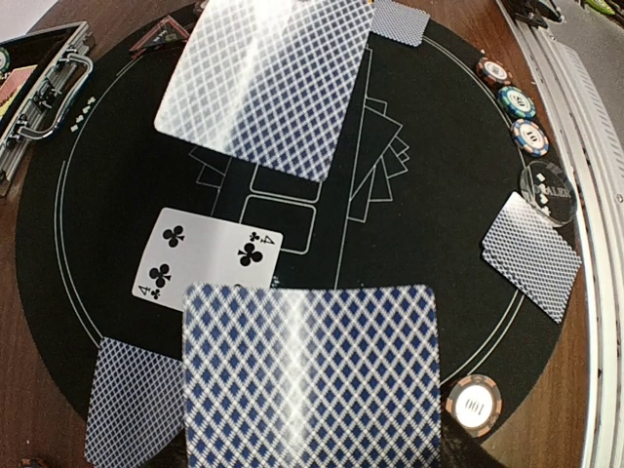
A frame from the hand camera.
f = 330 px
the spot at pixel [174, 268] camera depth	7.4 inches
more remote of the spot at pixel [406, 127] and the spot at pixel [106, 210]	the spot at pixel [406, 127]
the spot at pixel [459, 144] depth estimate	9.4 inches
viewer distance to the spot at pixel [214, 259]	7.6 inches
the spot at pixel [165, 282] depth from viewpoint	7.3 inches
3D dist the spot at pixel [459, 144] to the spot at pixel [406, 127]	1.8 inches
